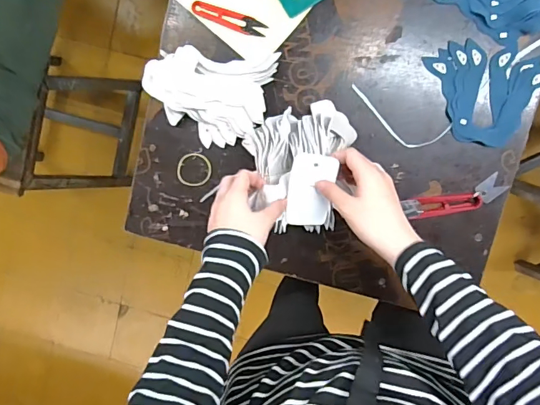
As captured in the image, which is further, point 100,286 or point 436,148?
point 100,286

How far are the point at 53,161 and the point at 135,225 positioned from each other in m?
0.901

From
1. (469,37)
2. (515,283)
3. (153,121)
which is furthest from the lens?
(515,283)

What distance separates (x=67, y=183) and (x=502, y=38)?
3.186 feet

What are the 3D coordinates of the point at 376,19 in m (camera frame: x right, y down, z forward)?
(0.137, -0.236, 0.543)

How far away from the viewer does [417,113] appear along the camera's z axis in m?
0.559

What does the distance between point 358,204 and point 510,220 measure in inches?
41.00

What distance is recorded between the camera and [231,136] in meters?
0.583

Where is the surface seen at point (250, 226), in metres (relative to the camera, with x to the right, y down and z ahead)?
(-0.019, 0.025, 0.467)

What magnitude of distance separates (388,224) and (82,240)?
3.986 ft

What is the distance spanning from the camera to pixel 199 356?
0.412 m

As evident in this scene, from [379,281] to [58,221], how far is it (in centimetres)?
115.2

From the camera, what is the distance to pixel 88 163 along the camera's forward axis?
1404 mm

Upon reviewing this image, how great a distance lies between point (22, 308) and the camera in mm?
1462

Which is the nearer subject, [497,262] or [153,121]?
[153,121]

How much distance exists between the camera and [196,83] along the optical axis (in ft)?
1.759

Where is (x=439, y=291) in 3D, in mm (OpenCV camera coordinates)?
(158, 82, 402)

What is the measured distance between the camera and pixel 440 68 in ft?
1.775

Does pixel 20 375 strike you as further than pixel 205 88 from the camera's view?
Yes

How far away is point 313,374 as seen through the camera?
0.433 metres

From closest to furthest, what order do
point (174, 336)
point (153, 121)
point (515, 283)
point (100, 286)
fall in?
point (174, 336), point (153, 121), point (515, 283), point (100, 286)

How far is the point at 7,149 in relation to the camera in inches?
31.61

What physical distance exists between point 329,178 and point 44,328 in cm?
129.5
